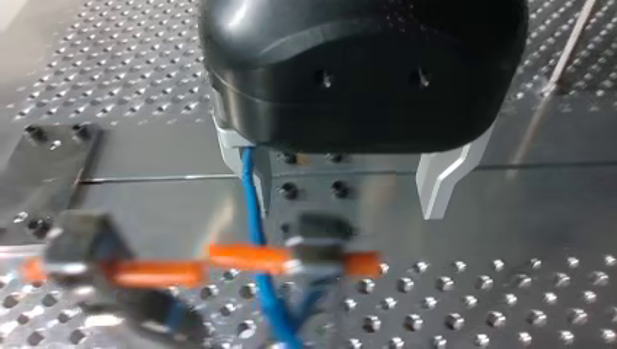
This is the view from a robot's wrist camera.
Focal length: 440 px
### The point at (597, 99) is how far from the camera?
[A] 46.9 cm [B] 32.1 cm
[B]

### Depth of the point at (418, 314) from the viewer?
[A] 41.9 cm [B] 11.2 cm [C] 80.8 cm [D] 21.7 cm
[D]

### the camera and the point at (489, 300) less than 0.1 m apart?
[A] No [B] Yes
[A]

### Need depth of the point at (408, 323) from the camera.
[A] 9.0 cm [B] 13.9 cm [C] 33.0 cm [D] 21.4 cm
[D]

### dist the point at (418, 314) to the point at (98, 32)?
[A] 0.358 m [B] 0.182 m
[A]

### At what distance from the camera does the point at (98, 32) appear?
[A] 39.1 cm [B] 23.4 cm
[A]

